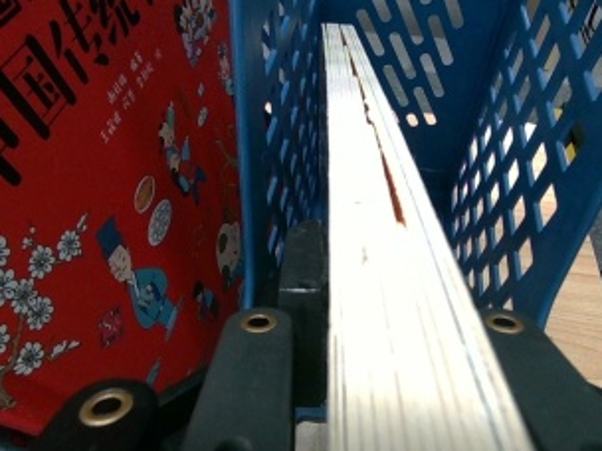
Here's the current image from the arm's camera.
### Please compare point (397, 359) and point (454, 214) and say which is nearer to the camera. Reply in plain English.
That would be point (397, 359).

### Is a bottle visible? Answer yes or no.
no

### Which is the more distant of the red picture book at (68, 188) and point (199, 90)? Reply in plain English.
Point (199, 90), by depth.

